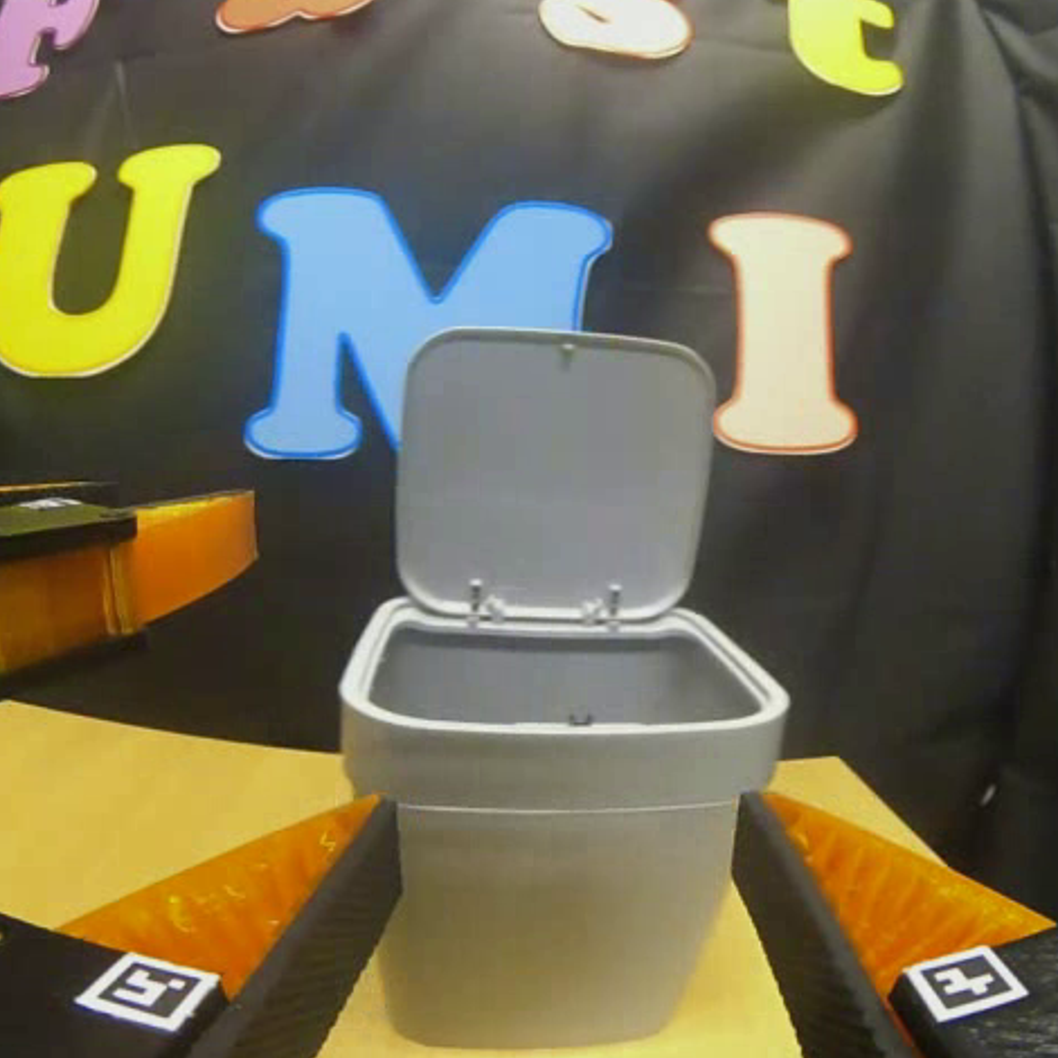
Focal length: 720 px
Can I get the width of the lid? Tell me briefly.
Around 8 in, I'd say.

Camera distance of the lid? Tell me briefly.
Around 17 in.

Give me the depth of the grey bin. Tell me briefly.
About 11 in.

